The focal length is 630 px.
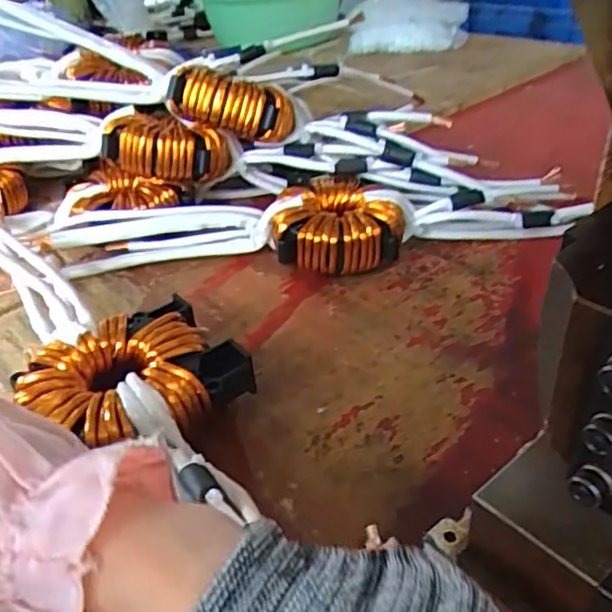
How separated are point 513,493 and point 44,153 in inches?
23.14

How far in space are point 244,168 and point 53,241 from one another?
0.646 feet

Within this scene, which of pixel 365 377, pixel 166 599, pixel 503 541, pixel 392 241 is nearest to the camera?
pixel 166 599

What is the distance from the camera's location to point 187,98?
1.928 ft

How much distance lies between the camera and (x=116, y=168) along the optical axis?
623 millimetres

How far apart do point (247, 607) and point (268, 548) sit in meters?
0.019

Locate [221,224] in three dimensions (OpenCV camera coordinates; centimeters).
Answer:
(-7.7, -7.4, 57.3)

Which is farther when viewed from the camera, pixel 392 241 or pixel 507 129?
pixel 507 129

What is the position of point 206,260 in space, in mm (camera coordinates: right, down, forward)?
(-93, -42, 584)

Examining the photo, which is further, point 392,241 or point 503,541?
point 392,241

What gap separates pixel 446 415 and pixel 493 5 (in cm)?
149.9

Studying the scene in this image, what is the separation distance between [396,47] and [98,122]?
2.320ft

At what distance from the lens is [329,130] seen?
0.609 metres

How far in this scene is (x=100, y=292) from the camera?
1.848ft

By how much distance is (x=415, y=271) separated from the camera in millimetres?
558

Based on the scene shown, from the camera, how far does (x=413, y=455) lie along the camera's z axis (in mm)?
386

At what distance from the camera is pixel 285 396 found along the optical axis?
0.439 metres

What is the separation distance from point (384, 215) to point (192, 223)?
173 millimetres

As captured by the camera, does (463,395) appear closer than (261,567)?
No

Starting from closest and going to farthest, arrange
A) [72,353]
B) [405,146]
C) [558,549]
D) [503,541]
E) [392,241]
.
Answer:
[558,549] < [503,541] < [72,353] < [392,241] < [405,146]

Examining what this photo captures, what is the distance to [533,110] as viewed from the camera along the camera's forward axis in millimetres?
933

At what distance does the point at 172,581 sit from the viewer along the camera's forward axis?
6.86 inches

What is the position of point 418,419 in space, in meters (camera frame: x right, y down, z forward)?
(0.073, 0.074, 0.411)
